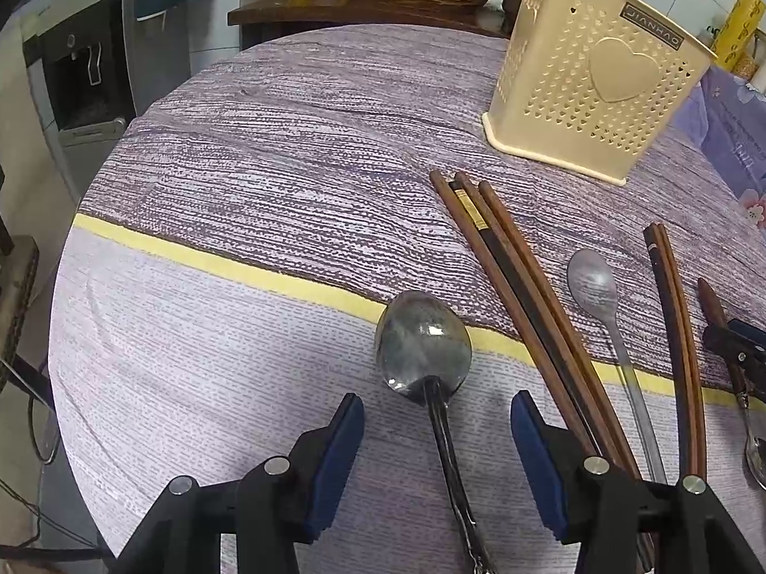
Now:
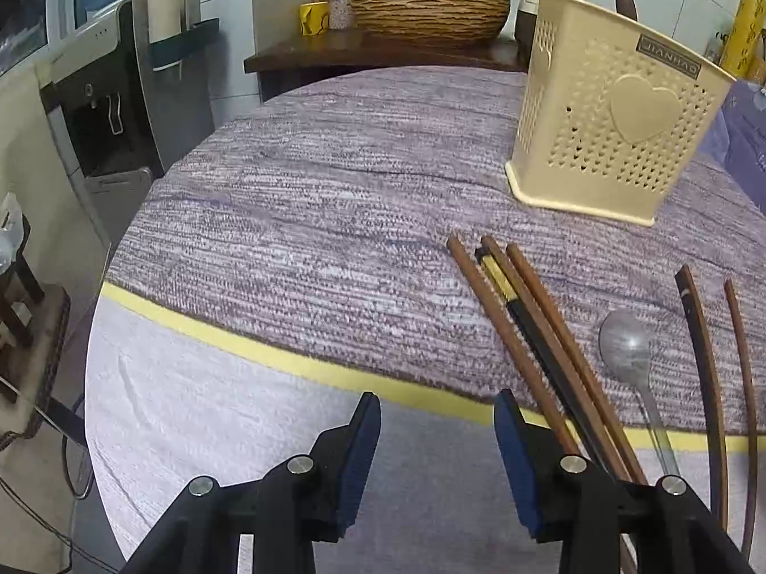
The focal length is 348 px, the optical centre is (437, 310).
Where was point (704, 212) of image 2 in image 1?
[675, 182]
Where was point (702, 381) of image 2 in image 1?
[668, 329]
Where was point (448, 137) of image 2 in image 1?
[428, 87]
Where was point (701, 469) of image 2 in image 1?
[668, 412]
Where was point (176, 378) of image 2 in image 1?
[144, 297]
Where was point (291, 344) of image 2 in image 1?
[262, 260]
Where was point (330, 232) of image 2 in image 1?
[306, 161]
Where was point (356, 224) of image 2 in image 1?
[332, 155]
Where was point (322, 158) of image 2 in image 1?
[302, 97]
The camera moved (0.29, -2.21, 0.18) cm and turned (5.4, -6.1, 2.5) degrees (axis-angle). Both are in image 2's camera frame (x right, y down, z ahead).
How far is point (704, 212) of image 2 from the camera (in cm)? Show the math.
Match in image 1: (675, 182)
Lens distortion: too large to triangulate
Depth by eye ≈ 29.4 cm
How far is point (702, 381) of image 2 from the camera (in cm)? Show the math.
Match in image 1: (668, 329)
Lens distortion: too large to triangulate
Depth by eye ≈ 16.5 cm
